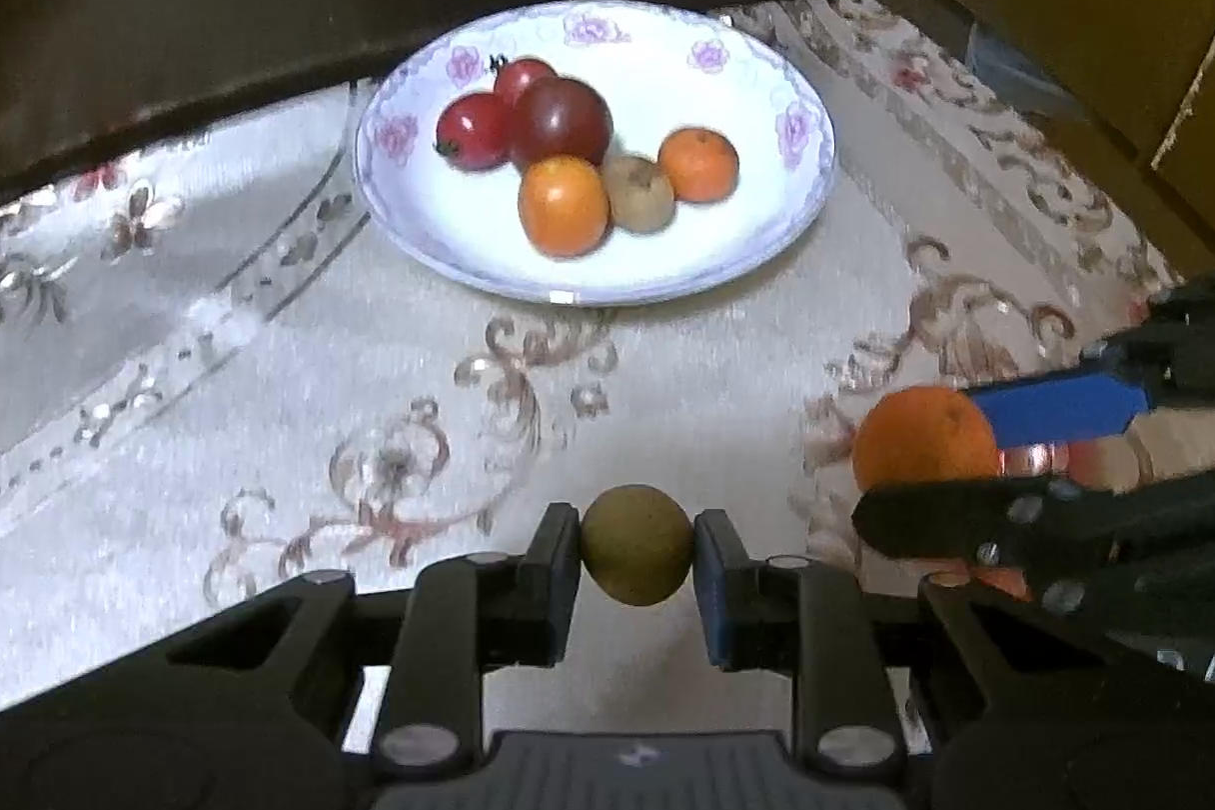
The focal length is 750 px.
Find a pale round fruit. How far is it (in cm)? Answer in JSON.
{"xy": [637, 543], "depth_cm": 13.7}
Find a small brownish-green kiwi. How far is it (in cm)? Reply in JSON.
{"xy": [637, 187], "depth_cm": 25.6}
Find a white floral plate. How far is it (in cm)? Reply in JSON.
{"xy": [665, 70], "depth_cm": 32.2}
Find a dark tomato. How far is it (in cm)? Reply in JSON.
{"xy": [471, 133], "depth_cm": 27.1}
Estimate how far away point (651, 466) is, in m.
0.224
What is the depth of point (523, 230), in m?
0.252
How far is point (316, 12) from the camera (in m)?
0.294
